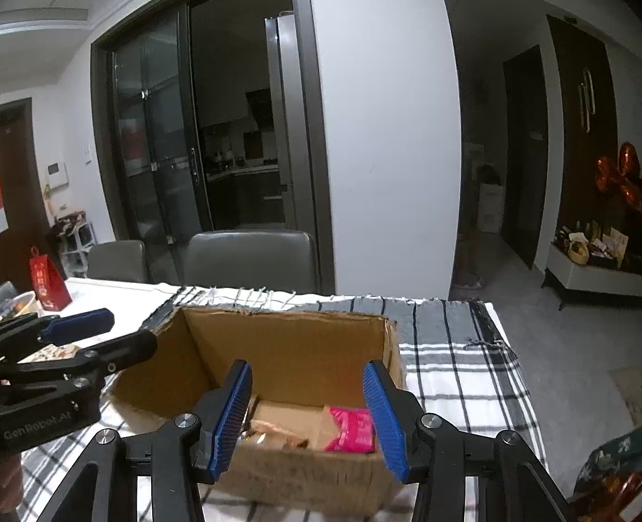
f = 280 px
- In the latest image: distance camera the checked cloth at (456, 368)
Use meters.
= 0.367
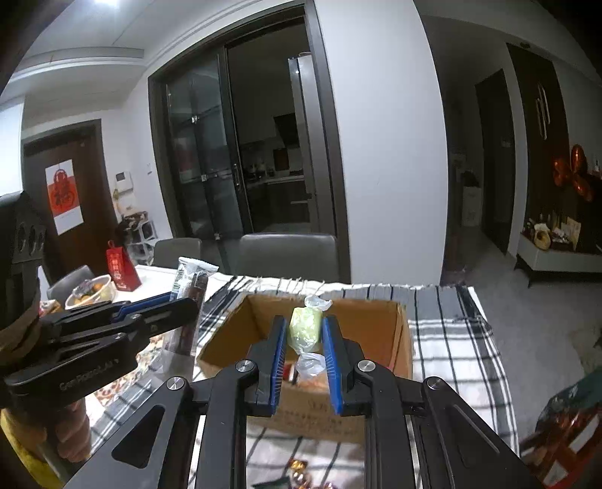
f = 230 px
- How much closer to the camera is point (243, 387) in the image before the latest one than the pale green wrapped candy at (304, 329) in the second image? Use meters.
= 0.022
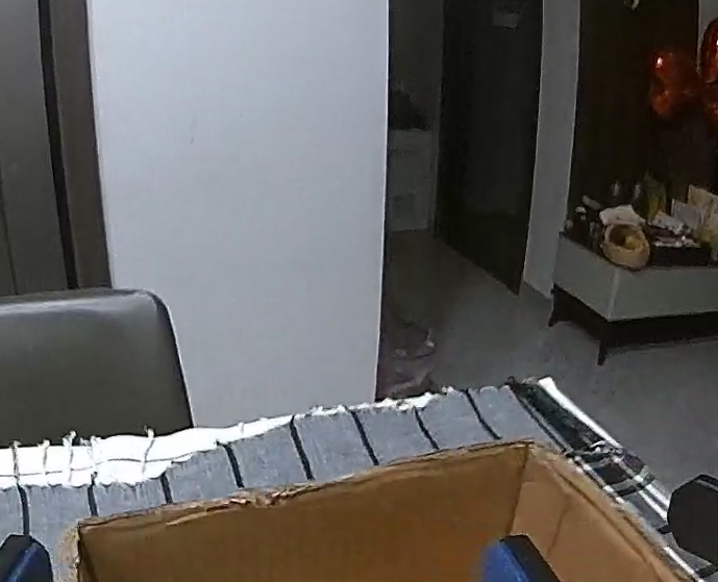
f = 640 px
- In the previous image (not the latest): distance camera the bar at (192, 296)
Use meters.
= 0.154
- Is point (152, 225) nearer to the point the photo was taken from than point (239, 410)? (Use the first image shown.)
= no
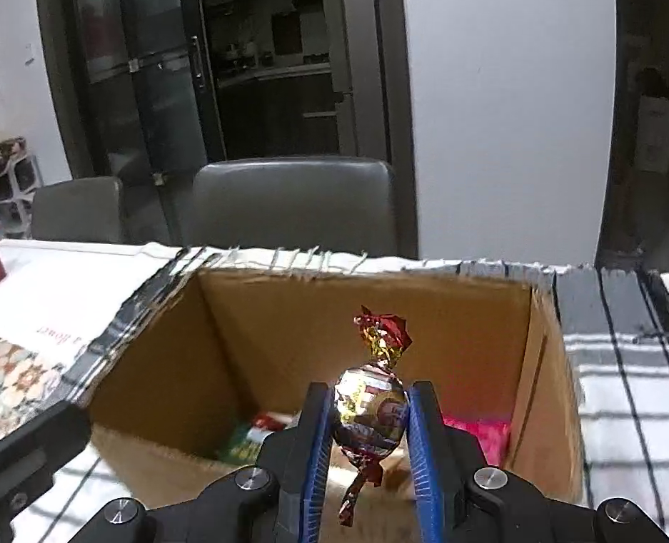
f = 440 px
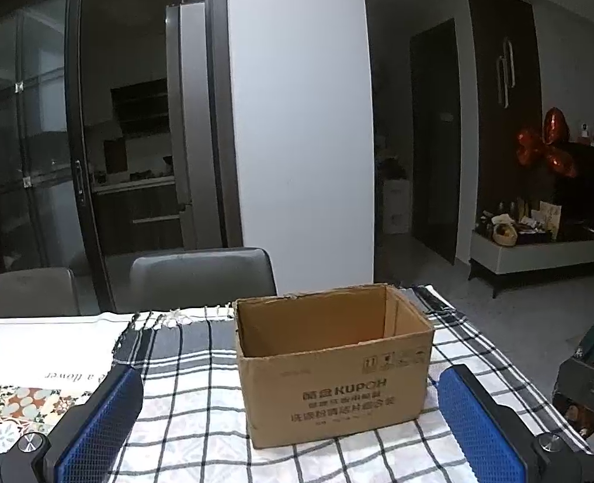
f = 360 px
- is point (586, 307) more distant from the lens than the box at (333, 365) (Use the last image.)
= yes
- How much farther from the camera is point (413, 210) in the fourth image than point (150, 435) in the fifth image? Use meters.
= 0.952
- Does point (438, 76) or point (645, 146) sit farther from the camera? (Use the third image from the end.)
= point (438, 76)
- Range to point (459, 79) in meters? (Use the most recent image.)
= 2.440
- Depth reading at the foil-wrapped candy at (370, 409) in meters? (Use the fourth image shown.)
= 0.111
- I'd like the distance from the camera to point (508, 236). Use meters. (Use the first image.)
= 2.671
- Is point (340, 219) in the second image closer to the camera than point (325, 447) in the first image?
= no
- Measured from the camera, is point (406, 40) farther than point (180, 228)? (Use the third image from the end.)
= yes
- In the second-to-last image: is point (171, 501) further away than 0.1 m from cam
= yes
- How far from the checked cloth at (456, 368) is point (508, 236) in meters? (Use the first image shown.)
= 3.014
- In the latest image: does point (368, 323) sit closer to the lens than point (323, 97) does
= yes
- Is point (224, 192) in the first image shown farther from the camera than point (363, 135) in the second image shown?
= yes
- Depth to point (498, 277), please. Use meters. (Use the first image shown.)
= 2.045
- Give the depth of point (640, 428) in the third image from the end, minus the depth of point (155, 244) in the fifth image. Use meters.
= -1.552
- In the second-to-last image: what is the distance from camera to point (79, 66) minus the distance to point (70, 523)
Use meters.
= 1.298
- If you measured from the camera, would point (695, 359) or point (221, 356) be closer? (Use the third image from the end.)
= point (221, 356)
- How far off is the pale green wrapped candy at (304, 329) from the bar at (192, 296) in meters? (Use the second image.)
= 0.090
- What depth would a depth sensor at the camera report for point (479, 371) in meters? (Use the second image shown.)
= 0.283
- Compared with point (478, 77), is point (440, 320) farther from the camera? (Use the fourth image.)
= no
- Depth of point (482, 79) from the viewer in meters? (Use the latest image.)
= 2.172
